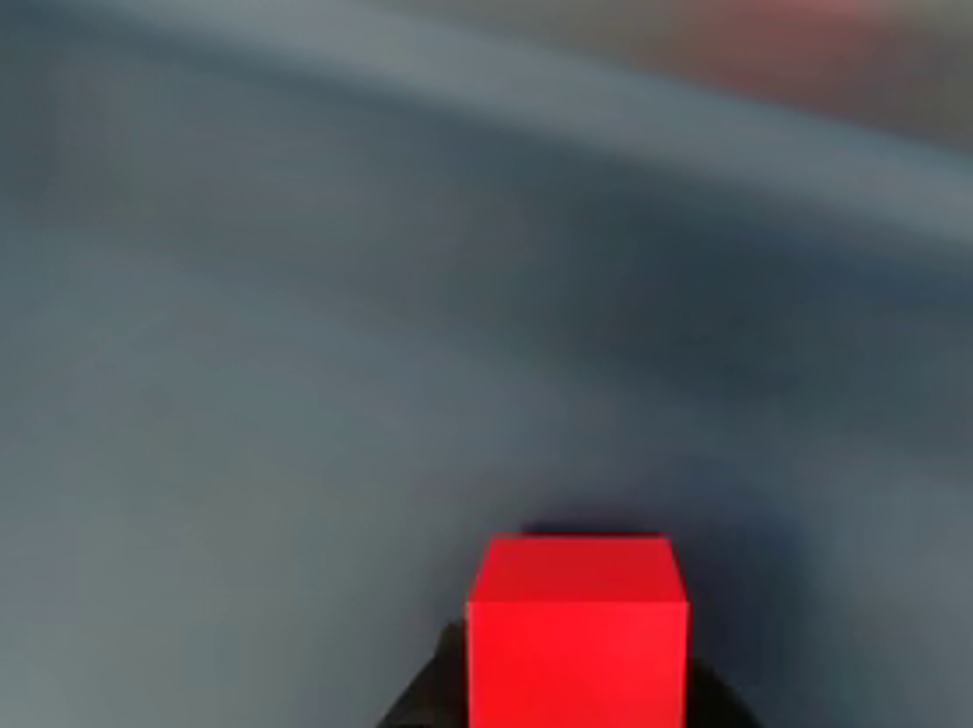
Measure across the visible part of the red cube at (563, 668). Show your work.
Physical span ≈ 2.9 cm
Endpoints: (470, 668), (687, 668)
Apparent span = 687 − 470 = 217 px
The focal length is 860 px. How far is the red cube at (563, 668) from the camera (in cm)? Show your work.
Depth = focal length × physical span / apparent span = 860 × 2.9 / 217 = 11.5 cm
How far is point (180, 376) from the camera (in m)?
0.14
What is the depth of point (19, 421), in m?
0.15
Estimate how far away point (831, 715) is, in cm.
13.0
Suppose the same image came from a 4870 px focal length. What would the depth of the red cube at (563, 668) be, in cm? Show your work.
Depth = focal length × physical span / apparent span = 4870 × 2.9 / 217 = 65.1 cm
